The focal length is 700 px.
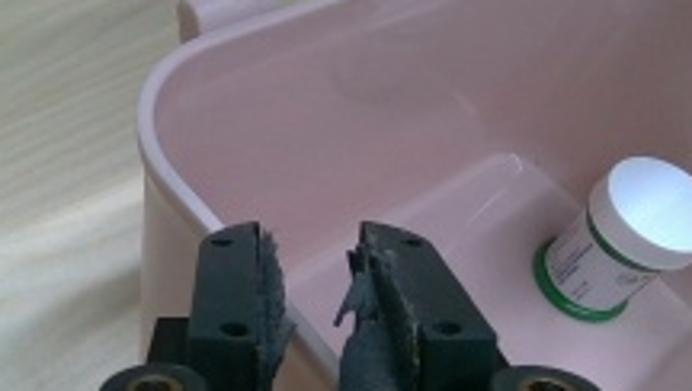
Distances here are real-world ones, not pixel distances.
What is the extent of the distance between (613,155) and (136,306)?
19.9cm

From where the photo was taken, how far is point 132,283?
239 mm

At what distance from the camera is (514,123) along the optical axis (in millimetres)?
308

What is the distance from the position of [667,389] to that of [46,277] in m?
0.235

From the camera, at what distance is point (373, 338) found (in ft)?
0.288

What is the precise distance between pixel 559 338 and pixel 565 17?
11.8 cm

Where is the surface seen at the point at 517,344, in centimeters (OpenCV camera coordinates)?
(6.4, 5.7, 26.9)

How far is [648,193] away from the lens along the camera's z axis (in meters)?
0.254

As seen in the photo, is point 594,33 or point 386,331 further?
point 594,33

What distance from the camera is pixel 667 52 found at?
0.269 meters

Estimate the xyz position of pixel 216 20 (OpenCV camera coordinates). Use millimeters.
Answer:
(-25, -33, 131)

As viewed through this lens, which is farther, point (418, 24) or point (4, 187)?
point (4, 187)

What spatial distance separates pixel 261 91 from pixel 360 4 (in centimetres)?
3.1

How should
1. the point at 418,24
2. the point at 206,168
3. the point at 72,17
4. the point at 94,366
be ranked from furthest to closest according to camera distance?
the point at 72,17 > the point at 94,366 > the point at 418,24 > the point at 206,168

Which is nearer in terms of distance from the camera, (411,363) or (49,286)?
(411,363)

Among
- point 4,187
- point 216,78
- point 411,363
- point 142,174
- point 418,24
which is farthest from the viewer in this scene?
point 142,174

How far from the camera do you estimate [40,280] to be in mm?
229

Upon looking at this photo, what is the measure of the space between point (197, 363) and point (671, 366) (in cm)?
25.7

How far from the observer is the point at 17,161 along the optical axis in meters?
0.257

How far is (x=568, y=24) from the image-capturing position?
265 mm

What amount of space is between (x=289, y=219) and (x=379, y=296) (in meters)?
0.134

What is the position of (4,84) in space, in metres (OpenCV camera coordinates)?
(-0.142, -0.046, 0.278)

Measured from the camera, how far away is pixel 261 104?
166 millimetres
